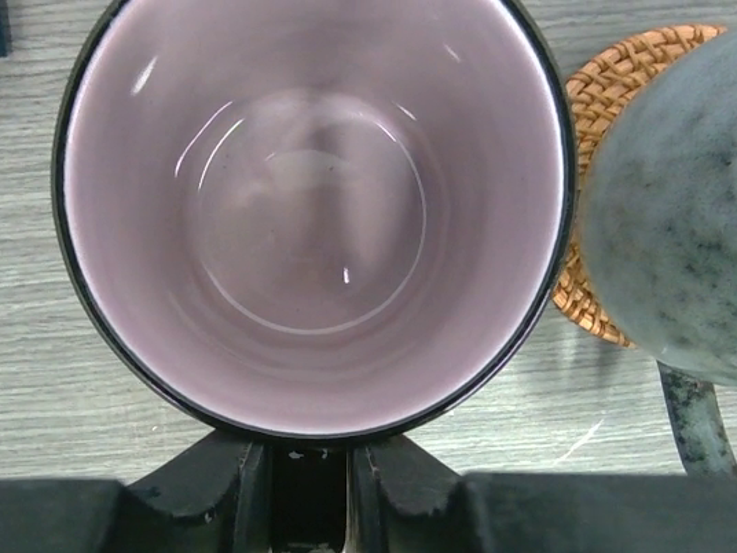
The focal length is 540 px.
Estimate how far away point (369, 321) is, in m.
0.136
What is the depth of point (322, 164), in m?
0.147
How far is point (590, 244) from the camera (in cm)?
15.2
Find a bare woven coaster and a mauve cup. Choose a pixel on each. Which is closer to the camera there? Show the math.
Bare woven coaster: pixel (605, 85), depth ≈ 17.4 cm
Mauve cup: pixel (314, 190), depth ≈ 14.8 cm
Comparison: 14.8 < 17.4
Closer: mauve cup
